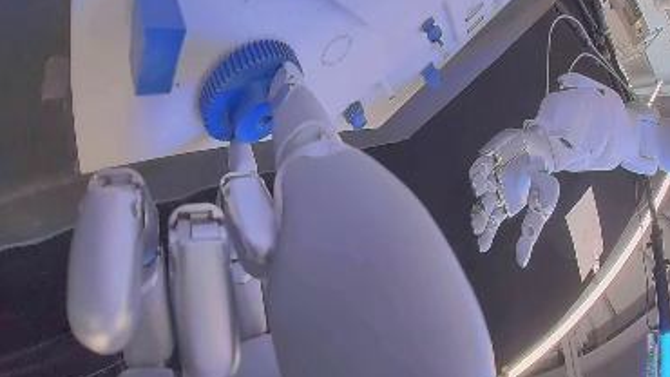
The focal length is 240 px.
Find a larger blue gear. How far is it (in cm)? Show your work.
Position in the image: (234, 98)
Opposite edges: (223, 139), (267, 40)
Size in the image = √((267 - 223)² + (139 - 40)²) = 108 px
Real size ≈ 5.2 cm
Depth = focal length × real size / size in the image = 240 × 5.2 / 108 = 11.6 cm
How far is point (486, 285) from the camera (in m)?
0.869
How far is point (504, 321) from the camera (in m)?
0.829
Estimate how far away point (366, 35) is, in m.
0.157
